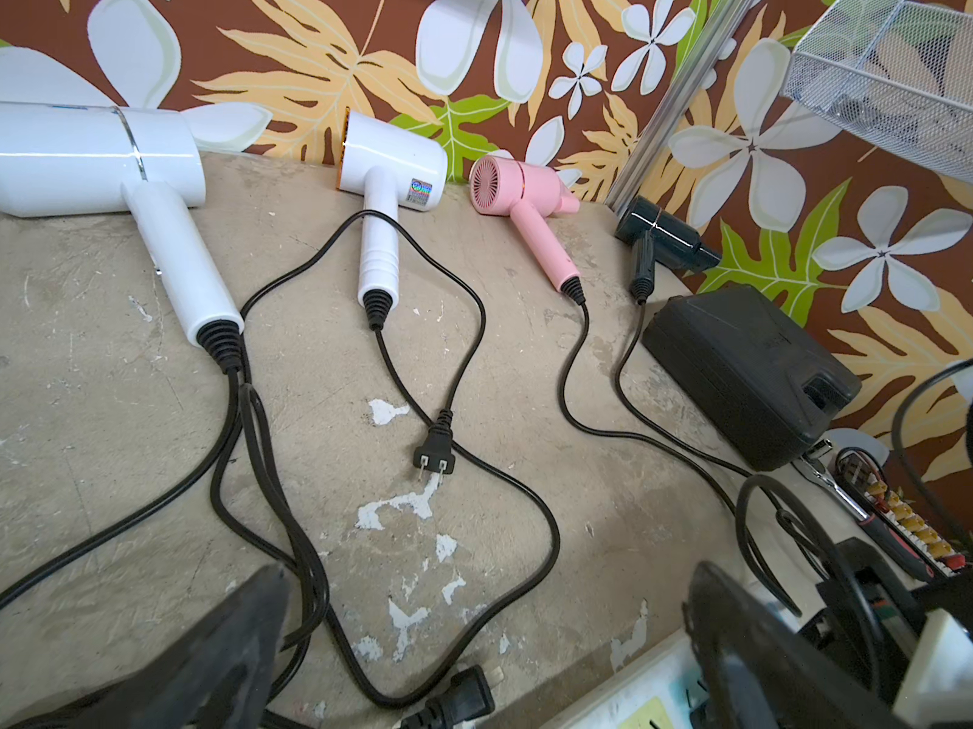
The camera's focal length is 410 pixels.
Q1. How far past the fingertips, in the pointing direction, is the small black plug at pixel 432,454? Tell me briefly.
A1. Looks like 6 inches.

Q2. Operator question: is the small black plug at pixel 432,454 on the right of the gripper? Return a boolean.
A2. False

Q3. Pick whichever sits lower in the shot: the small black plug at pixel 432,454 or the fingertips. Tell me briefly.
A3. In the shot, the fingertips appear lower than the small black plug at pixel 432,454.

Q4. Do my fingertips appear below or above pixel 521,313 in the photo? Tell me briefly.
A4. The fingertips appear below pixel 521,313 in the photo.

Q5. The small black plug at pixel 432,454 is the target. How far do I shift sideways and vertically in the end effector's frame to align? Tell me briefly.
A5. It's 2 inches to the left and 3 inches down.

